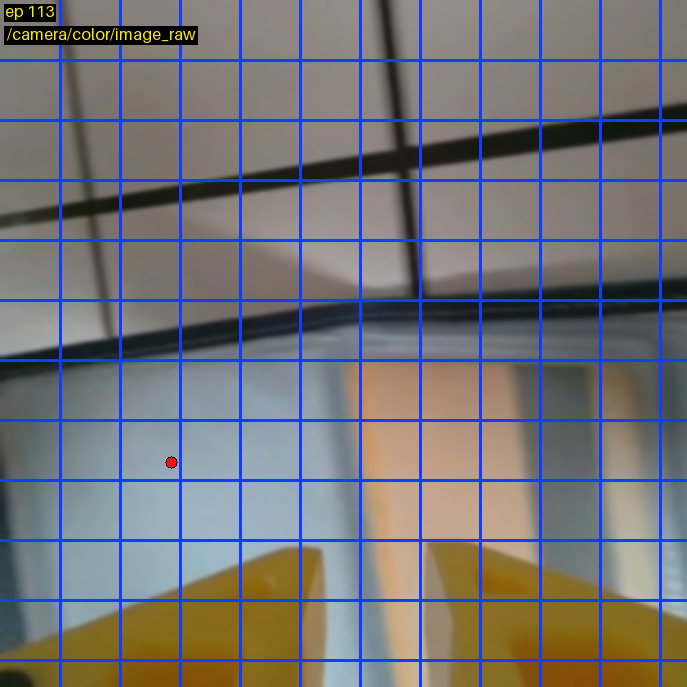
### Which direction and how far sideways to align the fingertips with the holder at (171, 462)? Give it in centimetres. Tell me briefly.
Best guess: 4.3 centimetres left.

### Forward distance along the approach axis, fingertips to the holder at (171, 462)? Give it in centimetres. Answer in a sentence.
The holder at (171, 462) is 7.5 centimetres ahead.

